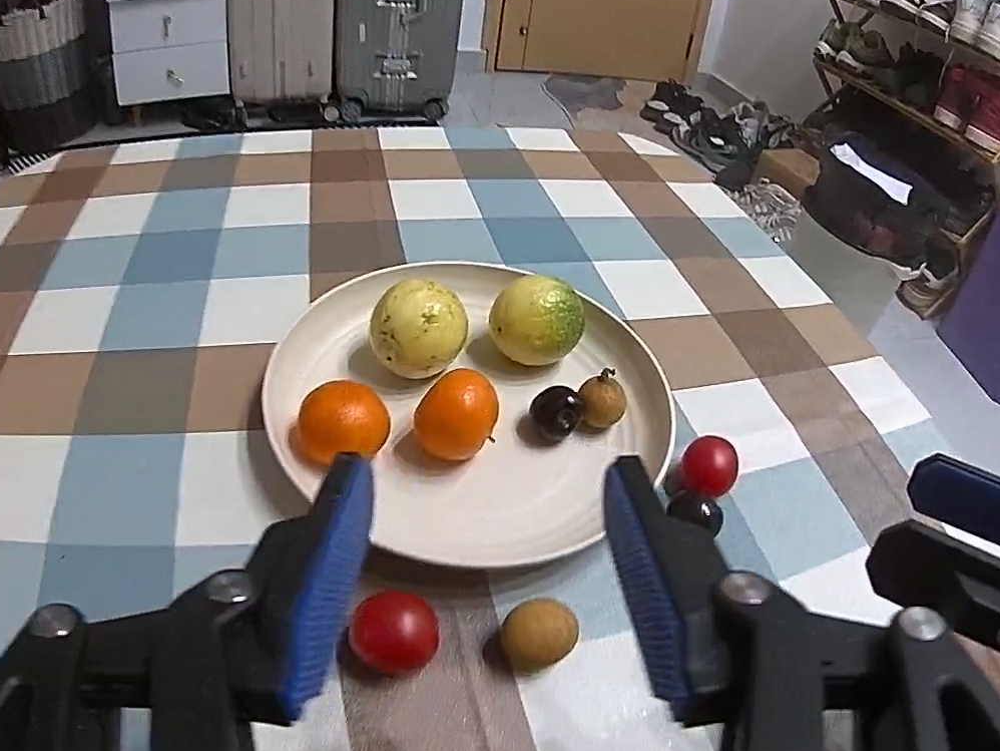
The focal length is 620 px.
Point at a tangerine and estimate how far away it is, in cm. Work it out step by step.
Pixel: (457, 415)
Endpoints: (426, 451), (488, 380)
Apparent size = sqrt((488 - 426)^2 + (451 - 380)^2) = 94 px
Physical size ≈ 4.2 cm
Distance from the camera = focal length * physical size / apparent size = 620 * 4.2 / 94 = 27.7 cm
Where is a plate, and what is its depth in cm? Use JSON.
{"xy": [524, 501], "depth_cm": 27.0}
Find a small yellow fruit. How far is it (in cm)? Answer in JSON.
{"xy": [541, 628], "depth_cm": 20.0}
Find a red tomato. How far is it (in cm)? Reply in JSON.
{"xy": [391, 628], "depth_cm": 19.2}
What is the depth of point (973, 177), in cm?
117.5
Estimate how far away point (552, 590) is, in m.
0.239
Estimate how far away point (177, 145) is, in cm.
52.6
